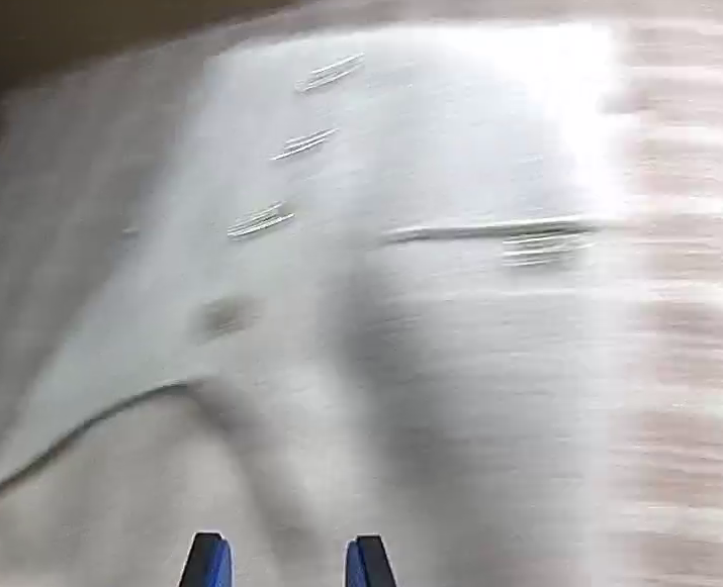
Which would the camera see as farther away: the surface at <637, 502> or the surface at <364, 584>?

The surface at <637, 502>

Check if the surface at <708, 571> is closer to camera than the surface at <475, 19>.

Yes

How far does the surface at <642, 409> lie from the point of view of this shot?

0.199 meters

